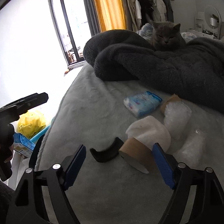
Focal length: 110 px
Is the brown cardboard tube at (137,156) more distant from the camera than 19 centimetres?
No.
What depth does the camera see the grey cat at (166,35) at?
~25.3 centimetres.
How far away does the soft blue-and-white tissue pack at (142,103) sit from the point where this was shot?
~21.1 centimetres.
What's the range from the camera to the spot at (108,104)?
~25.2 centimetres.
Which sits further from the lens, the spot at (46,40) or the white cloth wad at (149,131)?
The spot at (46,40).
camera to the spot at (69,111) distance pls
~26.0 centimetres.
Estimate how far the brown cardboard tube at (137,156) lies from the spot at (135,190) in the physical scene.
~5.5 centimetres.
